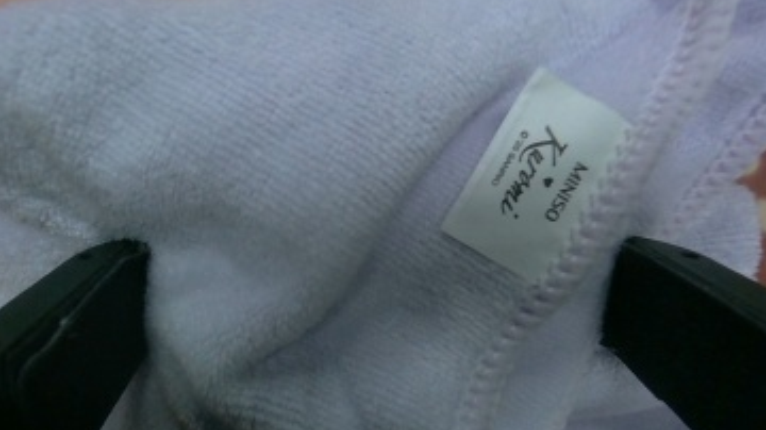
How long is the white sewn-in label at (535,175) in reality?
Roughly 0.035 m.

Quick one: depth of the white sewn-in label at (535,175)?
Looks like 0.085 m.

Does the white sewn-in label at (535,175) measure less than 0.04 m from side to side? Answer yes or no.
yes

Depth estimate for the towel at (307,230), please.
That's 0.078 m.

